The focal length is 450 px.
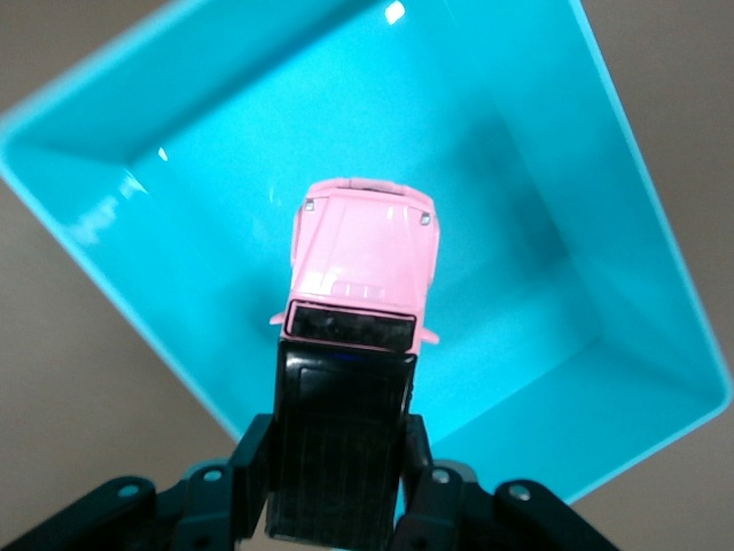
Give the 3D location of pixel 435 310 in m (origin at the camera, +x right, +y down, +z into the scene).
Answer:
(0.041, 0.021, 0.279)

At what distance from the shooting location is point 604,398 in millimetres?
266

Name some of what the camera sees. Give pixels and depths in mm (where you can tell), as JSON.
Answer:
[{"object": "bin", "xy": [104, 207]}, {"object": "jeep", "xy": [365, 262], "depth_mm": 144}]

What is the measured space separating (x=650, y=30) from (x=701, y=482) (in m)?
0.331

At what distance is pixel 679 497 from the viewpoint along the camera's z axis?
1.132 ft

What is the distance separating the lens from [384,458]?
140mm

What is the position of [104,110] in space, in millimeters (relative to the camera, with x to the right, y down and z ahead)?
(-119, -75, 197)

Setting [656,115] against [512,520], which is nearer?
[512,520]

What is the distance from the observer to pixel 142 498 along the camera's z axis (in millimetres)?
106

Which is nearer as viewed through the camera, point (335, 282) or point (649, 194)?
point (335, 282)

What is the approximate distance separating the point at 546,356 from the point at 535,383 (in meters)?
0.020

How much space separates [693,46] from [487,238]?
15.8 centimetres

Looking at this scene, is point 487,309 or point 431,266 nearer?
point 431,266

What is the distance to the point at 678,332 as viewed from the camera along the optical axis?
23.5 cm

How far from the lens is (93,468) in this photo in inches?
10.83

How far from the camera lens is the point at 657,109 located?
0.849ft

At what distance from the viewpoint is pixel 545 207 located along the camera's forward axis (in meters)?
0.274

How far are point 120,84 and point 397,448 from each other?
18.5 cm
